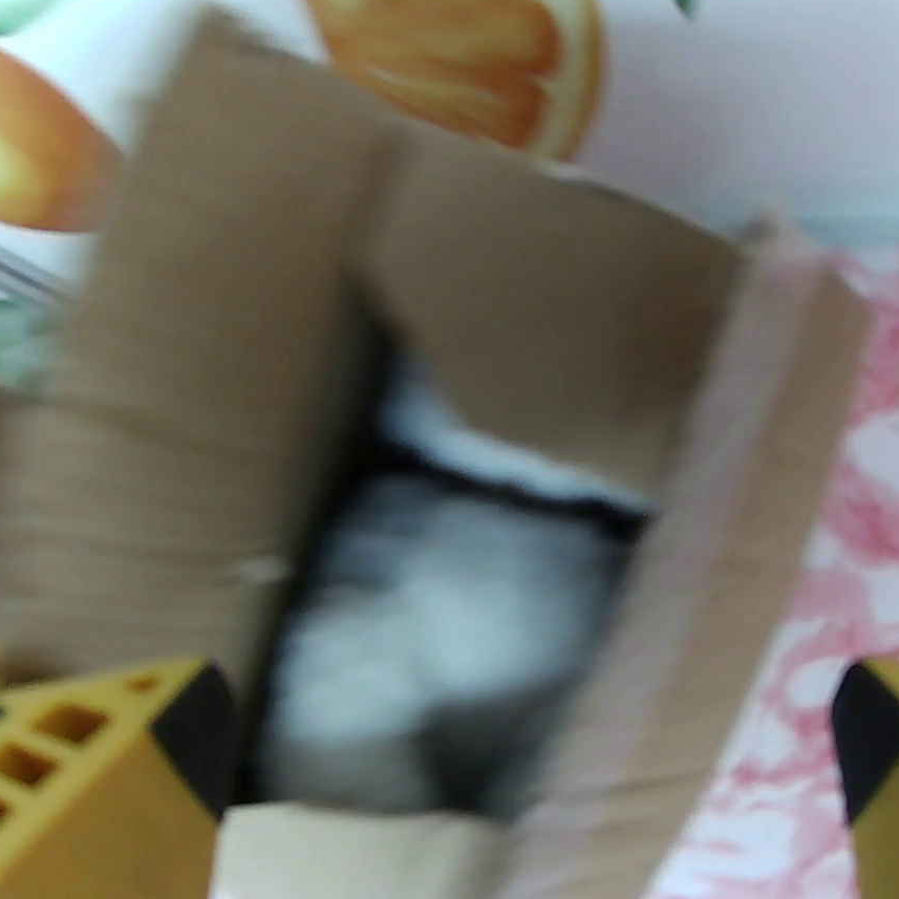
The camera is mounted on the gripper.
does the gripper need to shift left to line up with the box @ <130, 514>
yes
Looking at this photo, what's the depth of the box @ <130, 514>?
12.6 cm
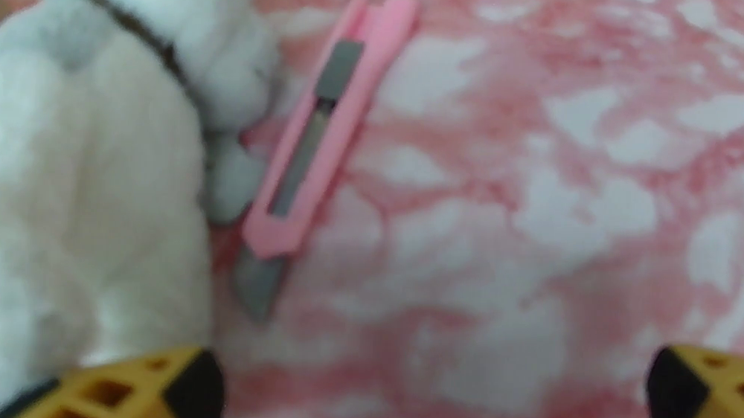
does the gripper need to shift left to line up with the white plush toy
yes
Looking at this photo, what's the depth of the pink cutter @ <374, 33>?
24.1 cm
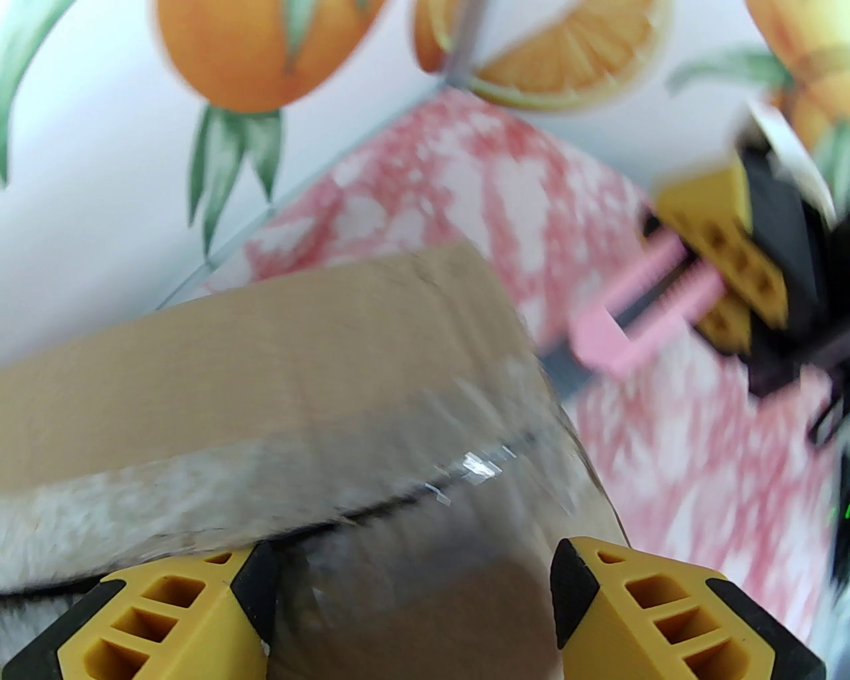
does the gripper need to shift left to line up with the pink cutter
no
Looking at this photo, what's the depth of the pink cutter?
12.0 cm
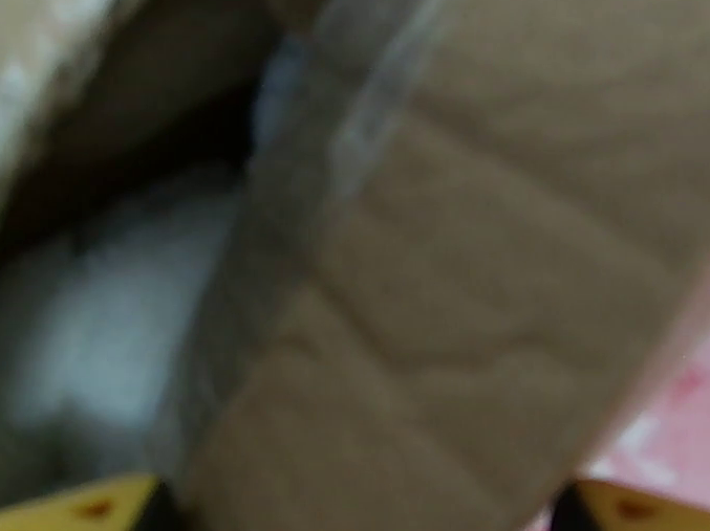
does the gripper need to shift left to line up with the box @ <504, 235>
no
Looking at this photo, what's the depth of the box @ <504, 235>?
6.9 cm
